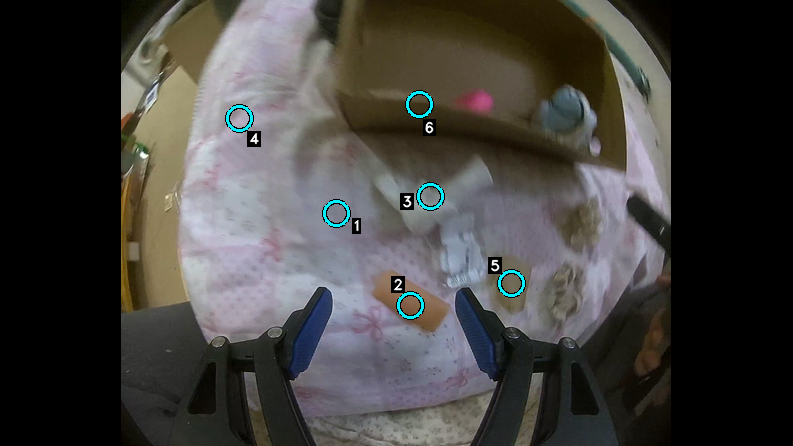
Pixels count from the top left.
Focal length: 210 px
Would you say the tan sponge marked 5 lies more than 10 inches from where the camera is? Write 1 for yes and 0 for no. 0
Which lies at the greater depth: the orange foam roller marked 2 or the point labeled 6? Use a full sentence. Comparing the point labeled 6 and the orange foam roller marked 2, the more distant object is the orange foam roller marked 2.
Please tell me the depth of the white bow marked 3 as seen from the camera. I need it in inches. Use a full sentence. The white bow marked 3 lies at roughly 5 inches from the camera.
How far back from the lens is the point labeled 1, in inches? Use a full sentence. Seen from the camera, the point labeled 1 lies at a depth of 6 inches.
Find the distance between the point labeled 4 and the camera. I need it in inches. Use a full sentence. From the look of it, the point labeled 4 is 5 inches from the camera.
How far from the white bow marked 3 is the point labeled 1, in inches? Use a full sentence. Measured point to point, the point labeled 1 and the white bow marked 3 are 3 inches apart.
